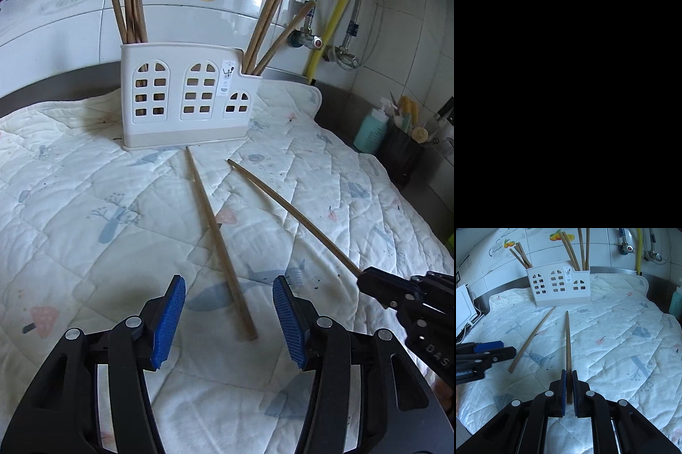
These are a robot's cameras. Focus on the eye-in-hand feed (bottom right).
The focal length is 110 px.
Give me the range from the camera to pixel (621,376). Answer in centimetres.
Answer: 12.8
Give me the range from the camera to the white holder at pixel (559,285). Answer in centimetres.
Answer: 29.2
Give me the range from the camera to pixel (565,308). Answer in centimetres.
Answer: 30.4
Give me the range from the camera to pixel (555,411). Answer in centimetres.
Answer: 6.4
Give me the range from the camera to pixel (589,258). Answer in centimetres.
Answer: 33.1
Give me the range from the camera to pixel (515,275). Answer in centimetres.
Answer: 40.0
